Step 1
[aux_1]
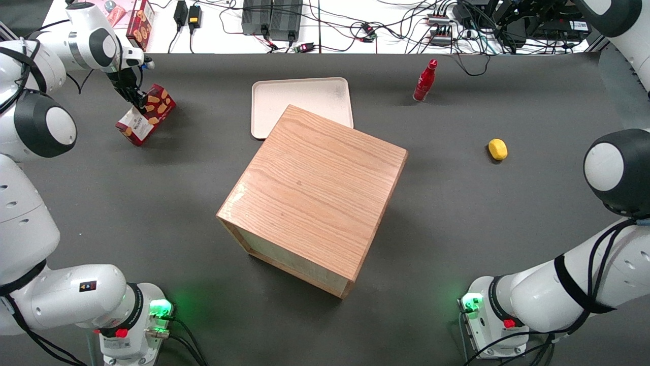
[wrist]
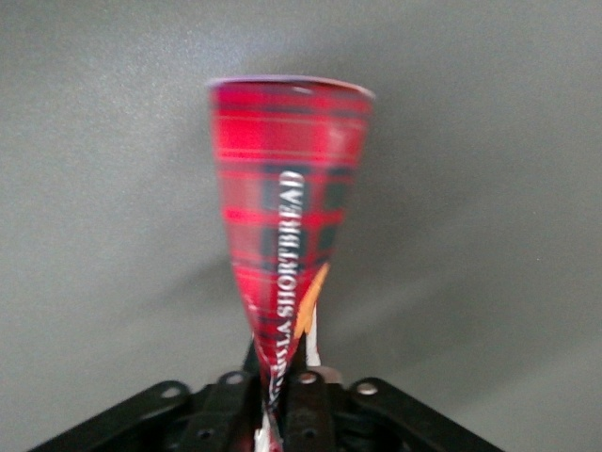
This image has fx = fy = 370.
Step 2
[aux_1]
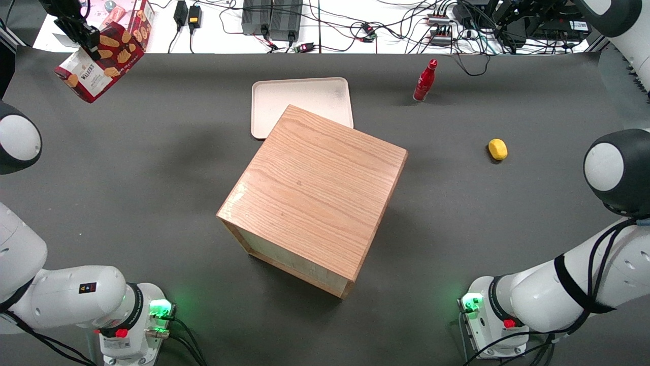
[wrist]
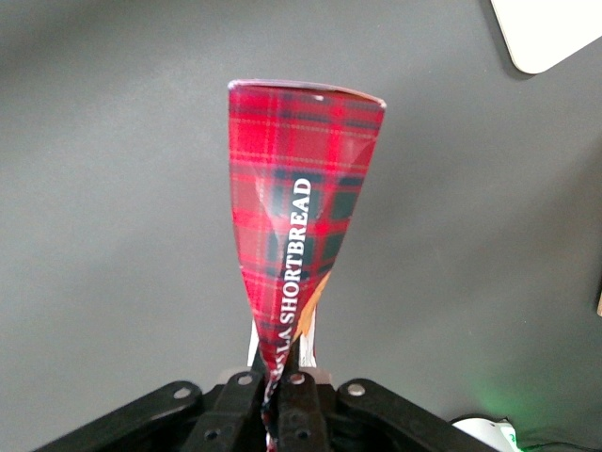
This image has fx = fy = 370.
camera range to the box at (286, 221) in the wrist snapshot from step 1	11.0 centimetres
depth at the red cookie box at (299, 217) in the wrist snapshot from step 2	10.4 centimetres
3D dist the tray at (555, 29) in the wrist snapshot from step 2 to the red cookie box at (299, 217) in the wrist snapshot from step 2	53.6 centimetres
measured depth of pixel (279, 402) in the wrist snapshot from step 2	10.4 centimetres
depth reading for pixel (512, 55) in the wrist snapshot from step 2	46.3 centimetres
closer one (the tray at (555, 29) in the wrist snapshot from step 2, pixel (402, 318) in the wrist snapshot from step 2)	the tray at (555, 29) in the wrist snapshot from step 2
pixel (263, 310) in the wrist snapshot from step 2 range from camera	11.3 centimetres
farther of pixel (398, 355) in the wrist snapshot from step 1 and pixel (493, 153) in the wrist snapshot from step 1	pixel (398, 355) in the wrist snapshot from step 1
